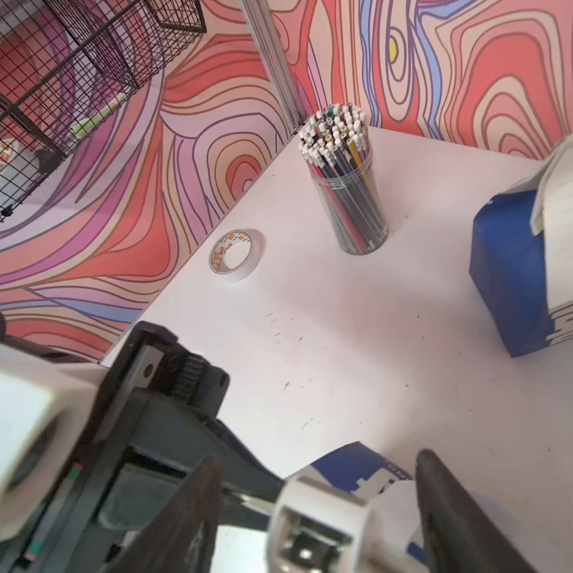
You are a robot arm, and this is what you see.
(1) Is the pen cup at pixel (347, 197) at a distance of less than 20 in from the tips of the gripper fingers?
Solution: yes
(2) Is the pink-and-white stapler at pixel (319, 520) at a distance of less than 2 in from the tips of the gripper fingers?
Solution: yes
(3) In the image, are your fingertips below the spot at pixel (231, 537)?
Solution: no
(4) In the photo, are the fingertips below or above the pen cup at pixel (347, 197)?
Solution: below
